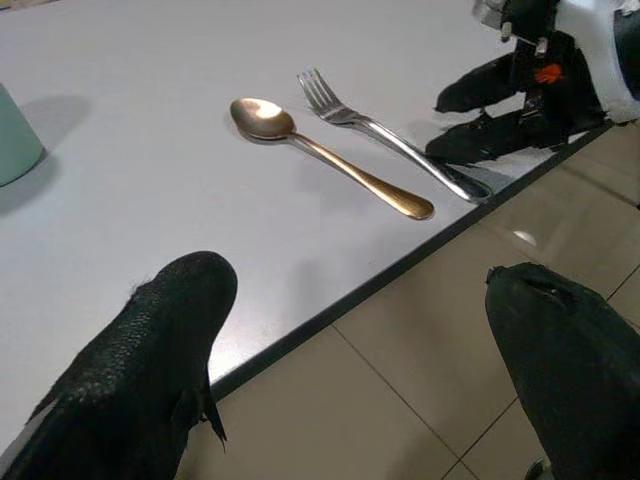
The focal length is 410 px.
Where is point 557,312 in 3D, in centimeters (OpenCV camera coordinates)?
(4.2, 1.3, 7.3)

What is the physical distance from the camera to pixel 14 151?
0.267 metres

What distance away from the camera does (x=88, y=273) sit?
21.5 cm

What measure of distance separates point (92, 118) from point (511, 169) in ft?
1.028

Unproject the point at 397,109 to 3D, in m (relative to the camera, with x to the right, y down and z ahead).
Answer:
(0.055, -0.100, 0.306)

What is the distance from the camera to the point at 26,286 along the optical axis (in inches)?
8.34

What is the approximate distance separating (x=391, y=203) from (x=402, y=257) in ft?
0.132

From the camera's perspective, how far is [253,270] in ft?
0.703

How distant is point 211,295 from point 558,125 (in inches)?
8.21

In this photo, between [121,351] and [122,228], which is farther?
[122,228]

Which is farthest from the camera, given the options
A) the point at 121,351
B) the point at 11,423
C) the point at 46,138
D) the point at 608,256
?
the point at 608,256

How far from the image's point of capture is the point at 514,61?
0.679ft

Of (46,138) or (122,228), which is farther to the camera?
(46,138)

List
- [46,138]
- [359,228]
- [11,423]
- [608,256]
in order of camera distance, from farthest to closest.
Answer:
[608,256] > [46,138] > [359,228] > [11,423]

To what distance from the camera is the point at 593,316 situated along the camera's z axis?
0.069 m

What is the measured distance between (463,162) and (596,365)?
8.55 inches

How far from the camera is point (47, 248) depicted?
22.9 cm

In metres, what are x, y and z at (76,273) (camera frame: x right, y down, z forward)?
(-0.133, 0.017, 0.216)

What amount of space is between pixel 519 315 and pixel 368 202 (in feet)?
0.540

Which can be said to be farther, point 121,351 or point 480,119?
point 480,119

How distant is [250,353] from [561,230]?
1.087 meters

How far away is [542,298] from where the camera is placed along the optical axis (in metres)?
0.078

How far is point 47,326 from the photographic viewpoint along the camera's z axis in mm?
195
